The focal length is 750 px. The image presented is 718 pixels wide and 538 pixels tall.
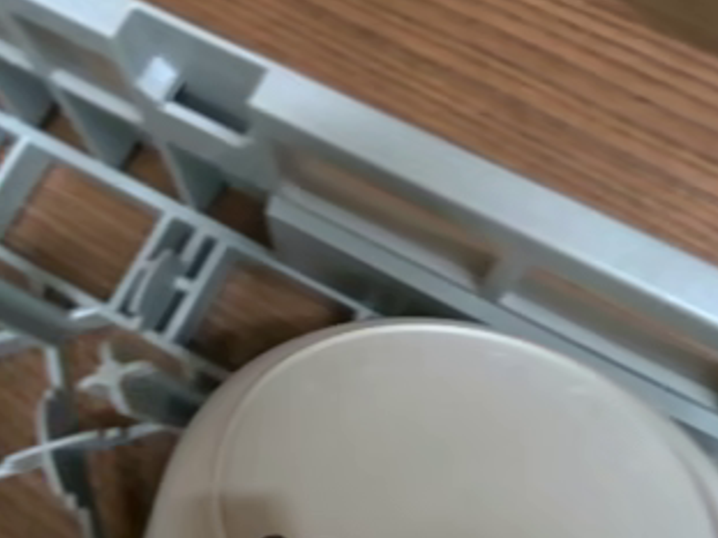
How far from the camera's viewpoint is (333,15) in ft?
0.815

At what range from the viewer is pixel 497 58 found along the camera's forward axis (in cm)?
24.5

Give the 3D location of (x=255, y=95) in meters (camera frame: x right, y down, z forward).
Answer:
(-0.019, -0.031, 0.134)

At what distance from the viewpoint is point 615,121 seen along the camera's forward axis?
0.240m

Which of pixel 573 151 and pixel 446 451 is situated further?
pixel 573 151

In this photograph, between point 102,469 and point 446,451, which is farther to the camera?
point 102,469

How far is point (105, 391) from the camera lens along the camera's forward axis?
0.660 ft

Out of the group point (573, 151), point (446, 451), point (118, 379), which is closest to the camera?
point (446, 451)

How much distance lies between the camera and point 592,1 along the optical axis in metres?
0.251

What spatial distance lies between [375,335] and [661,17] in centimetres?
17.4

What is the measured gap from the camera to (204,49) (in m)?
0.141

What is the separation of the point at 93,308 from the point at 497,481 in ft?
0.432

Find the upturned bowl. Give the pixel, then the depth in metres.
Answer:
(509,467), 0.119 metres

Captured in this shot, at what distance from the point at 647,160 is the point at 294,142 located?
0.462ft

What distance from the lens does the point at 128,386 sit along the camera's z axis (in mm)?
193

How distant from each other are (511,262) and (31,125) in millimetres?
151

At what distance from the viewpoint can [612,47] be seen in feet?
0.810

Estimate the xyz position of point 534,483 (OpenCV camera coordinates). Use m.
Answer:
(0.027, 0.034, 0.118)
